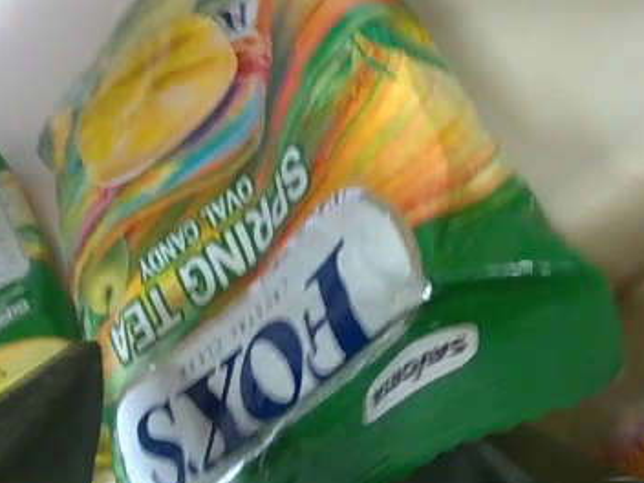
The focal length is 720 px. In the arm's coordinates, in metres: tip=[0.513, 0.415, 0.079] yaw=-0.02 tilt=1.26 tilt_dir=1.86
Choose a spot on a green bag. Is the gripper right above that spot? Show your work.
Green bag: pixel (266, 244)
Spot straight below the gripper: (236, 359)
Error right in the image ≈ 0.017 m
Error up in the image ≈ 0.019 m
Image right, in the arm's axes = (cos(yaw), sin(yaw)) = (cos(-0.02), sin(-0.02)) = (1.000, -0.020)
Image up, in the arm's axes = (-sin(yaw), cos(yaw)) = (0.020, 1.000)
Move = error right × image right + error up × image up = 0.017 × (1.000, -0.020) + 0.019 × (0.020, 1.000) = (0.017, 0.019) m
Target = tip + move = (0.513, 0.415) + (0.017, 0.019) = (0.530, 0.434) m
Distance to move = √(0.017² + 0.019²) = 0.025 m
Lined up (within 0.02 m)? 0.025 ≥ 0.02, so no
